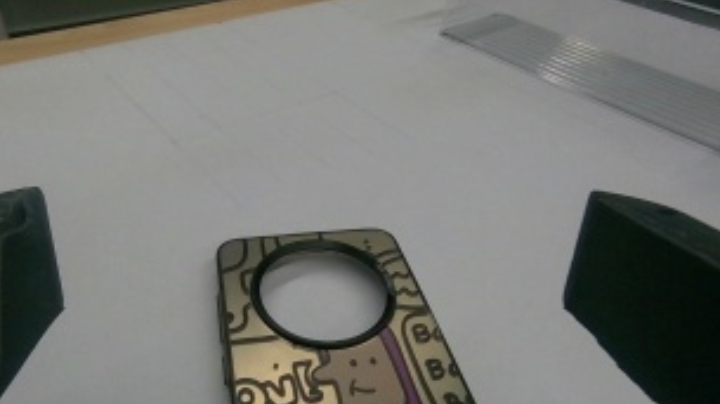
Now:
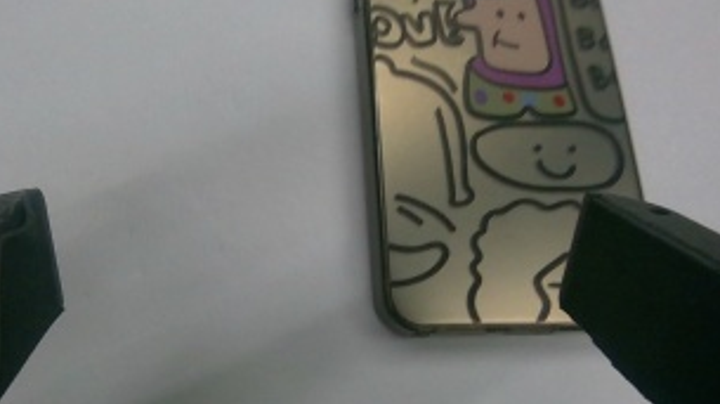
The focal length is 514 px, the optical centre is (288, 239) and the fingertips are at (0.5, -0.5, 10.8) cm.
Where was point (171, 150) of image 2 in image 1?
out of view
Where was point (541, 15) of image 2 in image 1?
[391, 356]
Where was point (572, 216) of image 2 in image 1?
out of view
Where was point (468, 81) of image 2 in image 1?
out of view
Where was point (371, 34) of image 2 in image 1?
out of view
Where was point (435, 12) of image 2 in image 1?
[294, 374]
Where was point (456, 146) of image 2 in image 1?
out of view
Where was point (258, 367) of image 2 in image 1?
out of view
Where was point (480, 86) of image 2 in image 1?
out of view
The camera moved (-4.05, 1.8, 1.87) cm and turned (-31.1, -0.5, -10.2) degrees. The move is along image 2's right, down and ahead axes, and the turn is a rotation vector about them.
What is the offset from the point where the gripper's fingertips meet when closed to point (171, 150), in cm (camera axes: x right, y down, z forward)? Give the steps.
In image 1: out of view, so can't triangulate
Depth by eye ≈ 14.2 cm
Right of the camera = (x - centre x) · depth / focal length = (171 - 288) · 14.2 / 514 = -3.2 cm
Down from the camera = (y - centre y) · depth / focal length = (150 - 239) · 14.2 / 514 = -2.5 cm
Offset = (right, down, depth) - fingertips = (-3.2, -2.5, 14.2) - (0.5, -0.5, 10.8) = (-3.7, -2.0, 3.4) cm
Between the fingers? no
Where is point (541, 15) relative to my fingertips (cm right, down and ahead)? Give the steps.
In image 1: (391, 356)
Lens distortion: small
With the camera's turn undone = (391, 356) rotated by (31.1, 0.5, 10.2) degrees = (400, 89)
Shift in x = 400 - 541 = -141 px
Pixels from centre = 400 - 288 = 112 px
Depth = (focal length · move right - pixels from centre · move ahead) / shift = (514 · (-4.05) - 112 · 1.87) / (-141) = (-2081.7 - 209.44) / (-141) = -2291.14 / (-141) = 16.2 cm
Right of the camera = (x - centre x) · depth / focal length = (541 - 288) · 16.2 / 514 = 8.0 cm
Down from the camera = (y - centre y) · depth / focal length = (15 - 239) · 16.2 / 514 = -7.1 cm
Offset = (right, down, depth) - fingertips = (8.0, -7.1, 16.2) - (0.5, -0.5, 10.8) = (7.5, -6.6, 5.4) cm
Between the fingers? no
